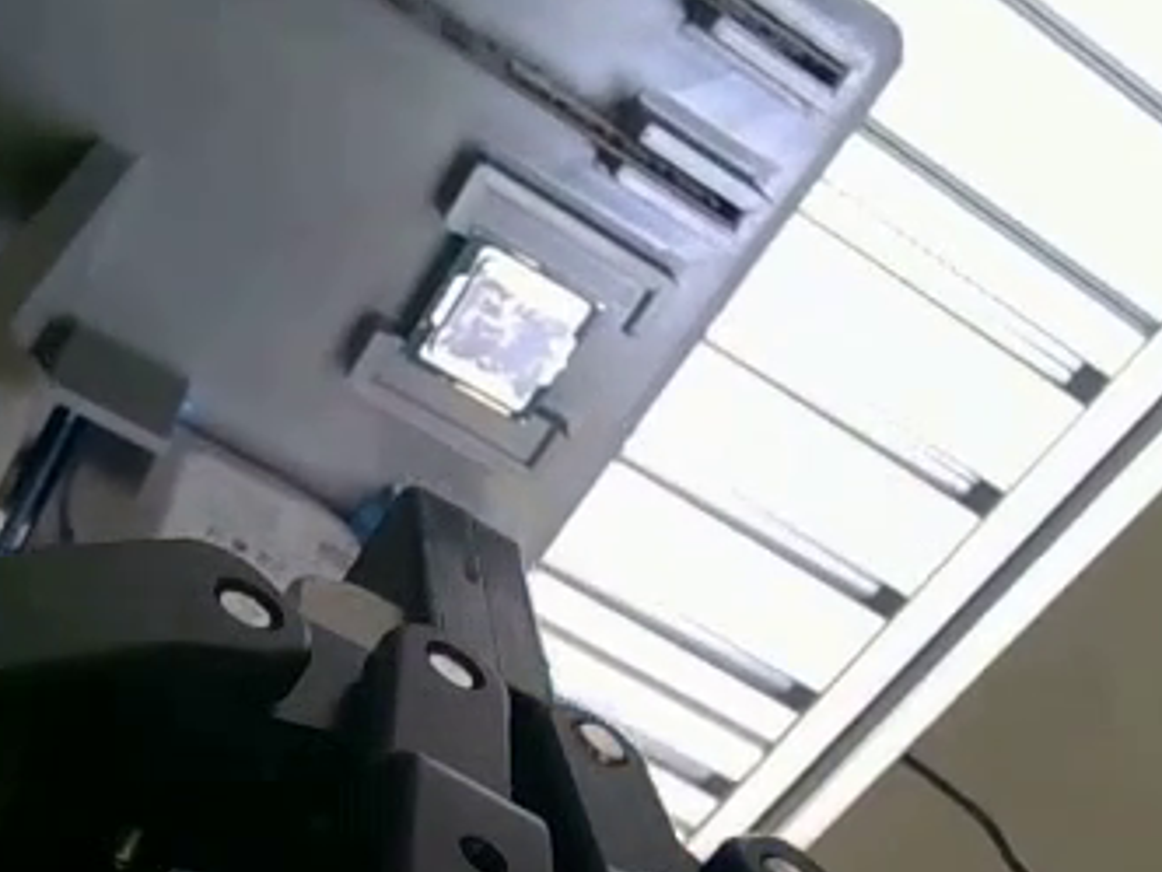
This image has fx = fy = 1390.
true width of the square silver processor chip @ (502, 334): 3.6 centimetres
